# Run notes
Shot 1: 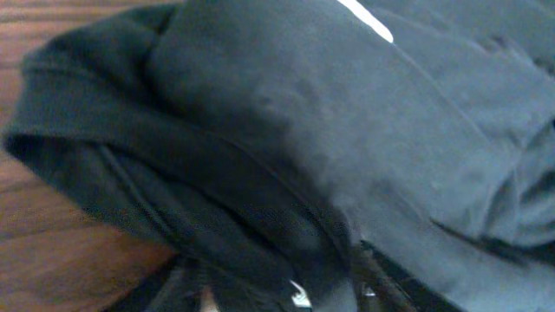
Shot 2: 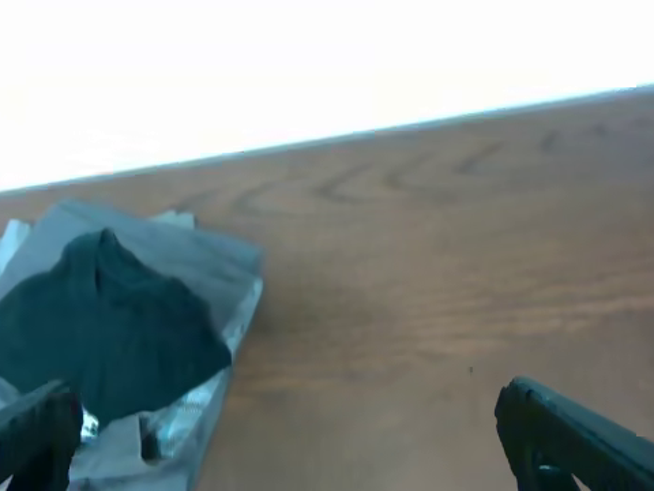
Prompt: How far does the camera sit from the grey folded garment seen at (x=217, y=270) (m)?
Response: About 0.45 metres

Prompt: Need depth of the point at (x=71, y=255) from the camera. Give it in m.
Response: About 0.41 metres

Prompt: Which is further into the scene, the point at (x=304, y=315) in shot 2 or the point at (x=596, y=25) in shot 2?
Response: The point at (x=596, y=25) in shot 2

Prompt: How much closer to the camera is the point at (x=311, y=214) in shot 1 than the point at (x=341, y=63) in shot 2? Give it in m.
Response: 0.45 metres

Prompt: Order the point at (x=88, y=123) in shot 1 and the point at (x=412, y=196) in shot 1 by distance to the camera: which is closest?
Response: The point at (x=88, y=123) in shot 1

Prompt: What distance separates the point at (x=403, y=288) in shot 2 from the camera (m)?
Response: About 0.51 metres

